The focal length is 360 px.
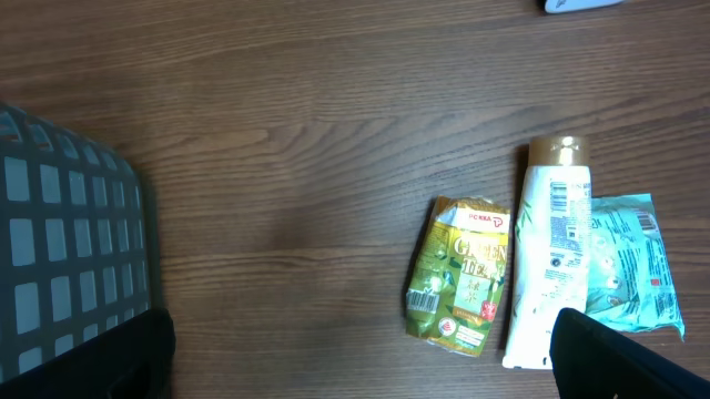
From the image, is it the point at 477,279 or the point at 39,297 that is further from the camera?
the point at 477,279

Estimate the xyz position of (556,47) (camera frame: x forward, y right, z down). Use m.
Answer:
(0.354, 0.198, -0.153)

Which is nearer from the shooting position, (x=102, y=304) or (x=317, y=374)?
(x=102, y=304)

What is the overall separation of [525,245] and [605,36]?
0.227 meters

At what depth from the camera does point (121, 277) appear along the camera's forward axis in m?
0.282

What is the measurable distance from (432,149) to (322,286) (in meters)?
0.173

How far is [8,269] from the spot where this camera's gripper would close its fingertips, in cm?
20.4

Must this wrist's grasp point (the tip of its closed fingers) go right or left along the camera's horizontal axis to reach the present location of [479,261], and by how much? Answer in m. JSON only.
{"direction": "right", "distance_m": 0.104}

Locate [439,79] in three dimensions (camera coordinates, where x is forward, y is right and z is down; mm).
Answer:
(359, 83, -122)

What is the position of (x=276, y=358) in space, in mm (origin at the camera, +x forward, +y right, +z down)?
(353, -79, 155)

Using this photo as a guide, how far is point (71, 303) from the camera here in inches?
8.93

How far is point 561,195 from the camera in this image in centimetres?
30.0

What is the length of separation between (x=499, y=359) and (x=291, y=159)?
0.922ft

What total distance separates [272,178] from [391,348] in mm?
203

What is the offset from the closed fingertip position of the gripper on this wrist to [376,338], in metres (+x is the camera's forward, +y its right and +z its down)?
(0.253, 0.020, 0.100)

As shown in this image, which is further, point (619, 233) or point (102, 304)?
point (619, 233)

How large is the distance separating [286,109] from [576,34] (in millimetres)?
298

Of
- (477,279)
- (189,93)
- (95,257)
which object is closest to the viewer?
(95,257)

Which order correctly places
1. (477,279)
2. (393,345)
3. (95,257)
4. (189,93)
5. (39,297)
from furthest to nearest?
(189,93) > (393,345) > (477,279) > (95,257) > (39,297)

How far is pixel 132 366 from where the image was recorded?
7.9 cm

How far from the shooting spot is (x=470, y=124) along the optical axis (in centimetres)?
35.5

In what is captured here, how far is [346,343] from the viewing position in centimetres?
35.0

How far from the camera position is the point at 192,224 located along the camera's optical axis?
0.365m

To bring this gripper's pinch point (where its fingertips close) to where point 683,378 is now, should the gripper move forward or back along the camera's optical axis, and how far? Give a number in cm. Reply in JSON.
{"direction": "back", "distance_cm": 3.4}

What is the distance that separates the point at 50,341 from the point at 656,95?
0.523 m

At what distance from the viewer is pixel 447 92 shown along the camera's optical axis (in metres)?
0.358

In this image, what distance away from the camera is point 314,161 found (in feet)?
1.186
